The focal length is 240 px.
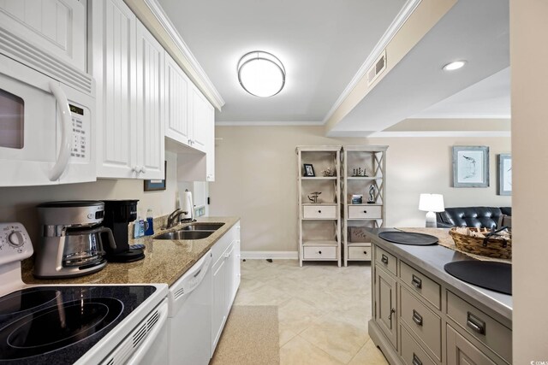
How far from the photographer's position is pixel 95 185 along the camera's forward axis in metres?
1.55

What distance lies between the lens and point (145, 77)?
4.83 ft

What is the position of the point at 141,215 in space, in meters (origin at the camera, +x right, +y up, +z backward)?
(-1.17, -0.29, -2.08)

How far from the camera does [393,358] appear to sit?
1.61 m

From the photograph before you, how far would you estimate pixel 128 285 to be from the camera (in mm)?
982

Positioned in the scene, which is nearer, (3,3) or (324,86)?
(3,3)

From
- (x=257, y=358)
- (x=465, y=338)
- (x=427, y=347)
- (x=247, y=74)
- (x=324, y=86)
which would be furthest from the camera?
(x=324, y=86)

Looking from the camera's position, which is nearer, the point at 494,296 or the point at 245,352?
the point at 494,296

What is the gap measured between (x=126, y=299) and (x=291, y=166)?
11.3ft

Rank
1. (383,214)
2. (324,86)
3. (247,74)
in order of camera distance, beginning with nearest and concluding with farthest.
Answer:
(247,74)
(324,86)
(383,214)

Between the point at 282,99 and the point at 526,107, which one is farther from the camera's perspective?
the point at 282,99

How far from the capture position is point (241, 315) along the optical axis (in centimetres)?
235

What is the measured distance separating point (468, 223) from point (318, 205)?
2441 millimetres

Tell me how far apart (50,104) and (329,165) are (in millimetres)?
3750

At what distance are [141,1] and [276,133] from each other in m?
2.89

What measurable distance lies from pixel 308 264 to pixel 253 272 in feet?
3.03

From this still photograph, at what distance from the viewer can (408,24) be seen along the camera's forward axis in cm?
150

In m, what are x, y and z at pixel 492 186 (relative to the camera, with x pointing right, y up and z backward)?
(3.80, -0.07, -4.09)

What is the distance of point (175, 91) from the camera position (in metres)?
1.89

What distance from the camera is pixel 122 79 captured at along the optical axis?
1.26 meters

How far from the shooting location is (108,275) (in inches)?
43.1

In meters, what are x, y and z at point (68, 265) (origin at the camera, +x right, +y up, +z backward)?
(-0.92, -0.37, -1.06)

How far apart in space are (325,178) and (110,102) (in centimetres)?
309
